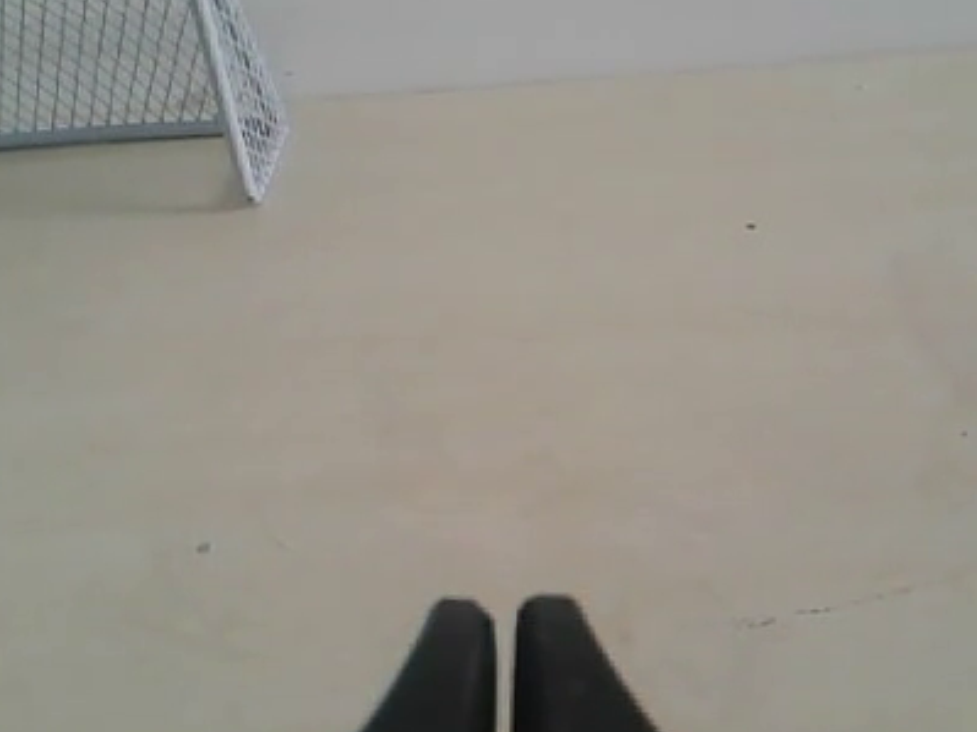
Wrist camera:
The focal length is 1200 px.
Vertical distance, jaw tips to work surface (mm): 170
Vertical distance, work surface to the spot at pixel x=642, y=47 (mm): 16
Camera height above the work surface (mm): 265
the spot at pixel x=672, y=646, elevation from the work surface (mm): 0
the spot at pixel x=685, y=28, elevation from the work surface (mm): 25
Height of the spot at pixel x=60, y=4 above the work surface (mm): 77
